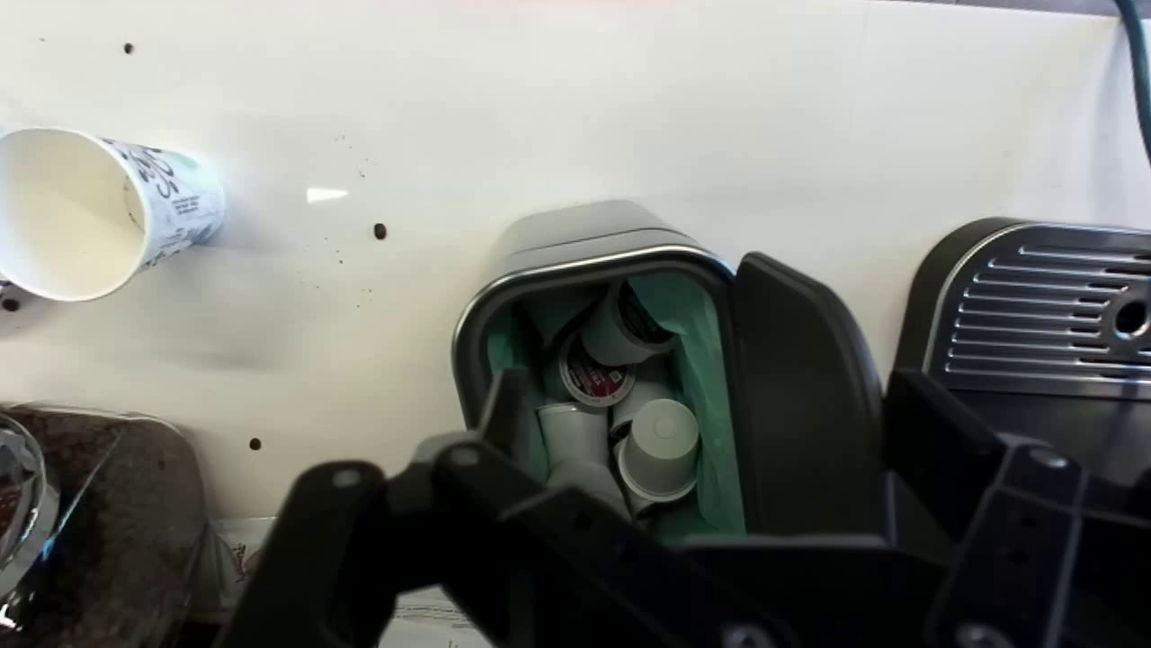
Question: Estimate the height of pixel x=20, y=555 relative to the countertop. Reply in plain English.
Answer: Its height is 16.2 cm.

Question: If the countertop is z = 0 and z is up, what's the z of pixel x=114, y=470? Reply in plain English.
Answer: Its height is 9.3 cm.

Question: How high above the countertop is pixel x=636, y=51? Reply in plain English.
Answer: Its height is 0.0 cm.

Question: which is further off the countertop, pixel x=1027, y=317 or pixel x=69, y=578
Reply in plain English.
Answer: Pixel x=69, y=578 is higher.

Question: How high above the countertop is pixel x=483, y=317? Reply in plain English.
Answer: Its height is 20.7 cm.

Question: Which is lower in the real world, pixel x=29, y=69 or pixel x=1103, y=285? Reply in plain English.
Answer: Pixel x=29, y=69 is lower.

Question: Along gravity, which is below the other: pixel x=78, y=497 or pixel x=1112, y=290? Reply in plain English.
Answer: Pixel x=1112, y=290 is lower.

